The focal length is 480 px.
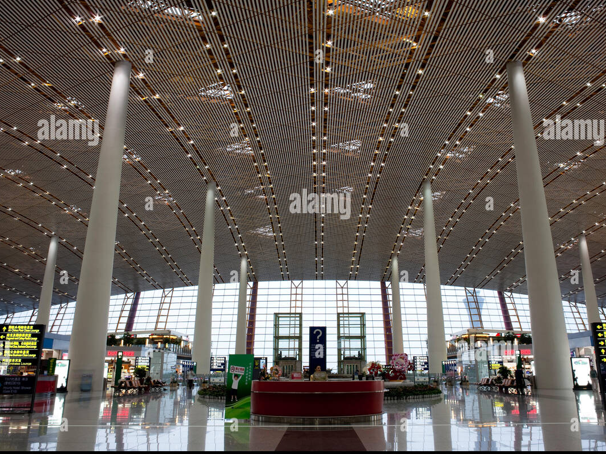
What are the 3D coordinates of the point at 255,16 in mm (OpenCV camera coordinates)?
(-1623, -7264, 16502)

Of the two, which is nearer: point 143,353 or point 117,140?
point 117,140

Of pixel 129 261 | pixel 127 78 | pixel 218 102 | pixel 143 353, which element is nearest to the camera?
pixel 127 78

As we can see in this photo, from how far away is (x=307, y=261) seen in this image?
4462 cm

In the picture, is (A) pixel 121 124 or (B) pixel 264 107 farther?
(B) pixel 264 107

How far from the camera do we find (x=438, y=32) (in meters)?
17.1

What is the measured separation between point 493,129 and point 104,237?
18212mm

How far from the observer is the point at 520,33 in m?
16.5

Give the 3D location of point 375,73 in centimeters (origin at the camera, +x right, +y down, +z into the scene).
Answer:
(301, -630, 1952)

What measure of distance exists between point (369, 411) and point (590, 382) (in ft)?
46.5

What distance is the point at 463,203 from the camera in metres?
31.4

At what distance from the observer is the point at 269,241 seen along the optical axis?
130ft

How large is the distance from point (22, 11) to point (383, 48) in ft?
40.2

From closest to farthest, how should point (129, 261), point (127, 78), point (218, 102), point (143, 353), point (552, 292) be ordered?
1. point (552, 292)
2. point (127, 78)
3. point (218, 102)
4. point (143, 353)
5. point (129, 261)

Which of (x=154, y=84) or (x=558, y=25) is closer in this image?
(x=558, y=25)

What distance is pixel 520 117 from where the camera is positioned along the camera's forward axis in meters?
16.5

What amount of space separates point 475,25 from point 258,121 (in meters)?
10.8

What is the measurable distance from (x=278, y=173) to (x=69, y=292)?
33383mm

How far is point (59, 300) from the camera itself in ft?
175

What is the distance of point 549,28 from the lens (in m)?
16.1

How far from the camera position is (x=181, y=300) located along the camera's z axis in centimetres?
5157

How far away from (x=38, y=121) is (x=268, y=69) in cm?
1100

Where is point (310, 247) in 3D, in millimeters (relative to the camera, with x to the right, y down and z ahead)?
(676, 1769, 41021)
